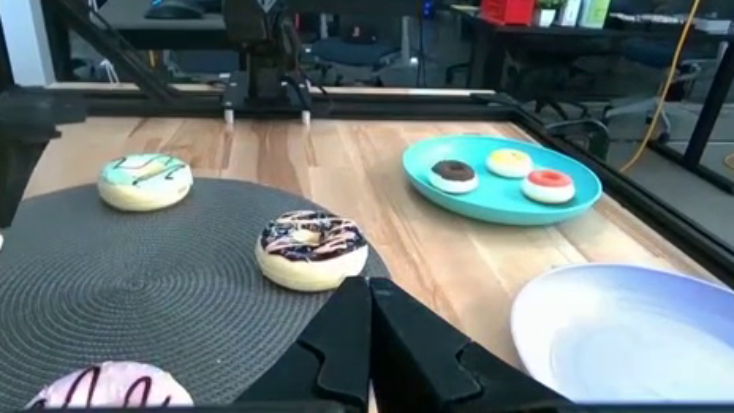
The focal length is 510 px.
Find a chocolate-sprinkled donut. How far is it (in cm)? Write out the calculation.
Pixel: (314, 246)
Endpoints: (255, 251), (369, 251)
Size in the image = 369 − 255 = 114 px
Real size ≈ 8.6 cm
Distance = focal length × real size ÷ size in the image = 510 × 8.6 ÷ 114 = 38.5 cm
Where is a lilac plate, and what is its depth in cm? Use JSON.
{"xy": [679, 342], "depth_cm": 34.2}
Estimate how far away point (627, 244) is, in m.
0.459
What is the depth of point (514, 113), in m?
0.791
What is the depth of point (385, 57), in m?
3.168
